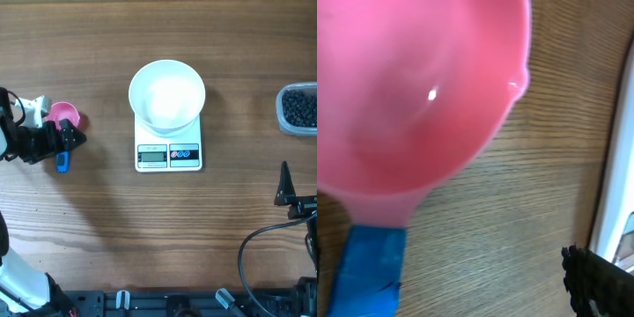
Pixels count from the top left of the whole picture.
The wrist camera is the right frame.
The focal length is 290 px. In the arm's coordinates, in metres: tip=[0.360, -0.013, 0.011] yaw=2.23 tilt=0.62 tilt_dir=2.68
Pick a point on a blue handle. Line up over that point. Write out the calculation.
Blue handle: pixel (369, 269)
Going straight down, the gripper lands at: (407, 228)
Error right in the picture ≈ -0.025 m
Error up in the picture ≈ 0.004 m
Picture right, in the arm's axes = (cos(yaw), sin(yaw)) = (cos(2.23), sin(2.23)) = (-0.612, 0.790)
Picture up, in the arm's axes = (-sin(yaw), cos(yaw)) = (-0.790, -0.612)
Move = error right · picture right + error up · picture up = -0.025 · (-0.612, 0.790) + 0.004 · (-0.790, -0.612) = (0.012, -0.022) m
Goal = tip + move = (0.360, -0.013) + (0.012, -0.022) = (0.372, -0.035) m
Length of the move = √(0.012² + (-0.022)²) = 0.025 m
Lined up to begin with (within 0.02 m)? 0.025 ≥ 0.02, so no
